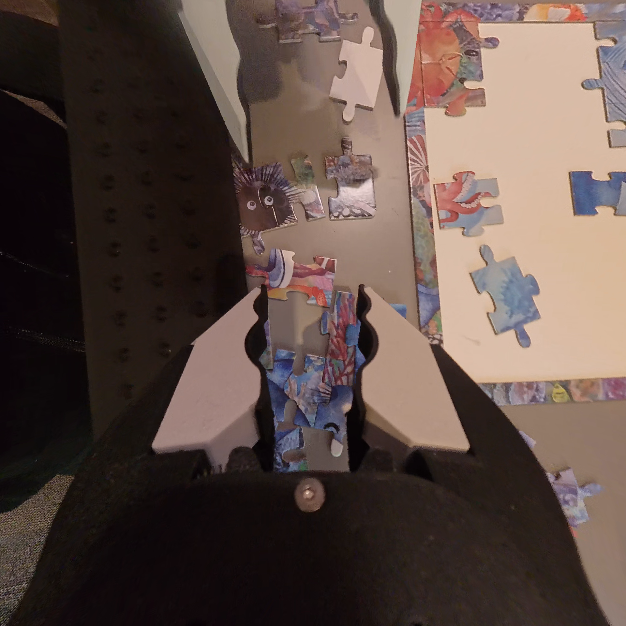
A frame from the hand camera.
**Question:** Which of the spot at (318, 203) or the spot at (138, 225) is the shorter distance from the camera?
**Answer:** The spot at (138, 225).

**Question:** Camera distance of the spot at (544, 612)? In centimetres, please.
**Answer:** About 3.7 cm.

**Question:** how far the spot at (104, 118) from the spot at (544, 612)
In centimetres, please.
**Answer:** About 26.6 cm.

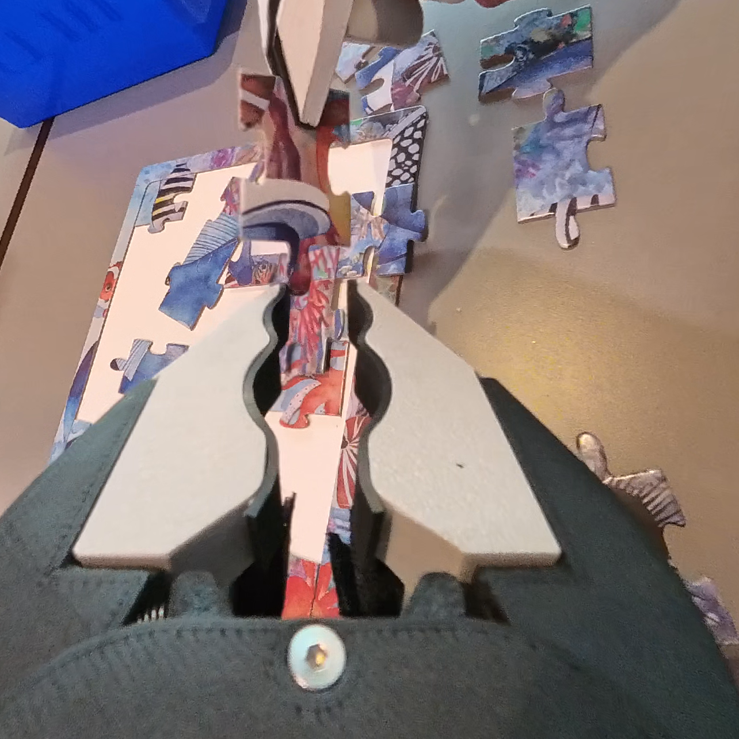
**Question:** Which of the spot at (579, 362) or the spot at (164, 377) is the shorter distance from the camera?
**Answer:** The spot at (164, 377).

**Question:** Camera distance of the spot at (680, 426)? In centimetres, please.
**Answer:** About 15.9 cm.

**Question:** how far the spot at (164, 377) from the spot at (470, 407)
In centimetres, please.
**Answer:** About 6.0 cm.

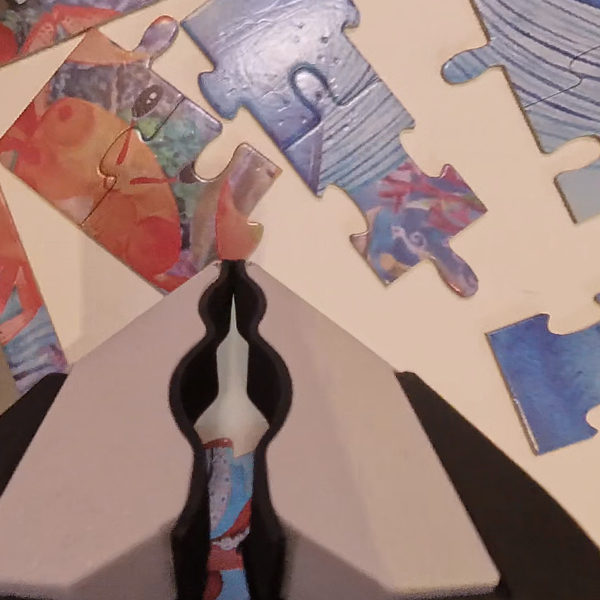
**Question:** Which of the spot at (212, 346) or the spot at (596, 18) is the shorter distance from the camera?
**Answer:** The spot at (212, 346).

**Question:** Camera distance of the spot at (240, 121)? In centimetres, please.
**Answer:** About 15.9 cm.

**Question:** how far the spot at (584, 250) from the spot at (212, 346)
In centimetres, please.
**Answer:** About 11.1 cm.

